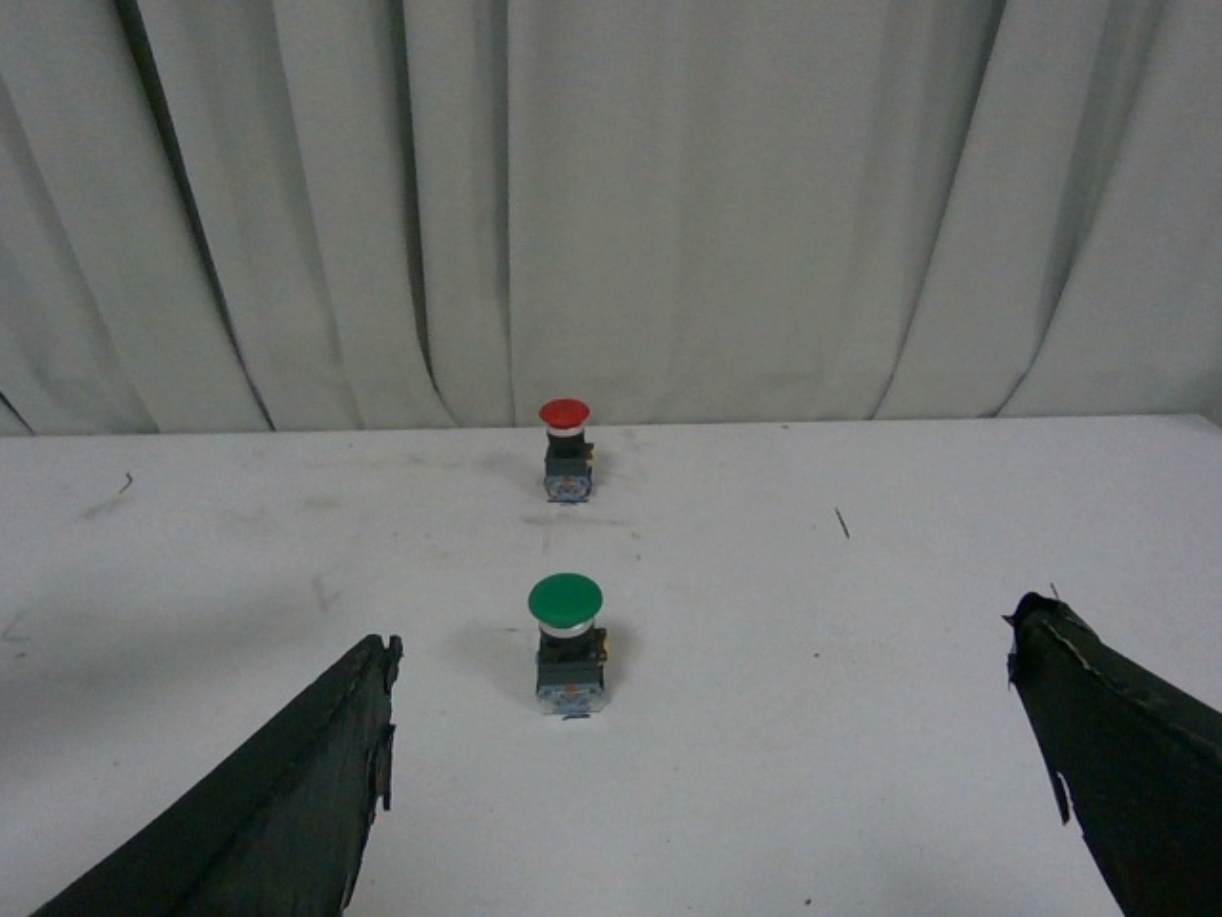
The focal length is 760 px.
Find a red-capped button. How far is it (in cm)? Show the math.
Location: (566, 411)
Edges: (539, 414), (589, 414)
Apparent size = 589 - 539 = 50 px
True size ≈ 3.8 cm
Depth = focal length · true size / apparent size = 760 · 3.8 / 50 = 57.8 cm
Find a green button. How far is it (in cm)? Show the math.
Location: (566, 600)
Edges: (533, 616), (595, 585)
Apparent size = √((595 - 533)² + (616 - 585)²) = 69 px
True size ≈ 3.6 cm
Depth = focal length · true size / apparent size = 760 · 3.6 / 69 = 39.7 cm
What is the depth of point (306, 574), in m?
0.540
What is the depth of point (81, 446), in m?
0.709
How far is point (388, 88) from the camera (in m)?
0.540
